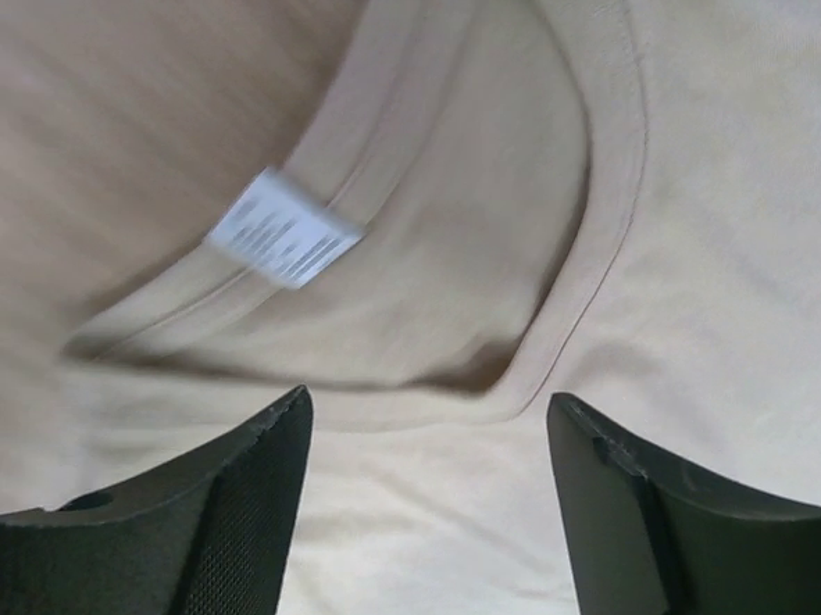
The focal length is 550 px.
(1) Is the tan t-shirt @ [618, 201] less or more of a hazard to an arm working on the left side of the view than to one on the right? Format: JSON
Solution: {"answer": "less"}
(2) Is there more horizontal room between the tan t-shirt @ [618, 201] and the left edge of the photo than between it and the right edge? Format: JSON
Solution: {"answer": "yes"}
